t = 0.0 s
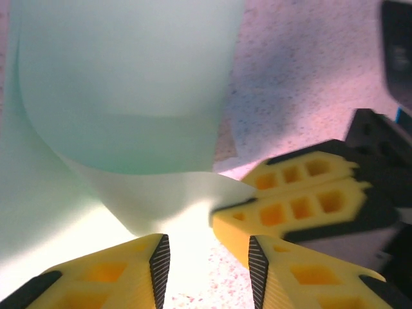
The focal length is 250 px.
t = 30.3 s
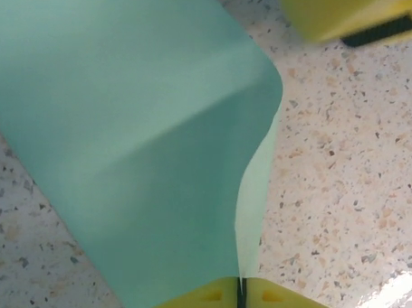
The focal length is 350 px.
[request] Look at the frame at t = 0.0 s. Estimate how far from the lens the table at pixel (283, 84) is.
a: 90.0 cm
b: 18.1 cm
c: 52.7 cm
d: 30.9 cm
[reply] b
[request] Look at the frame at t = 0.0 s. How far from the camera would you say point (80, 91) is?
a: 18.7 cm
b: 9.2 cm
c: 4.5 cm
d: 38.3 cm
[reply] b
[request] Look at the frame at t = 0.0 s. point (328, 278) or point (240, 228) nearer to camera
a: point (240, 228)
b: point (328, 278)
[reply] b
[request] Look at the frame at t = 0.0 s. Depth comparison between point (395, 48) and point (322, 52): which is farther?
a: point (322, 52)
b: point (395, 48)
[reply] a
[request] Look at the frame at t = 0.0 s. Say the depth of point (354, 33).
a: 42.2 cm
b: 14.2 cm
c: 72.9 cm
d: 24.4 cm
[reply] d
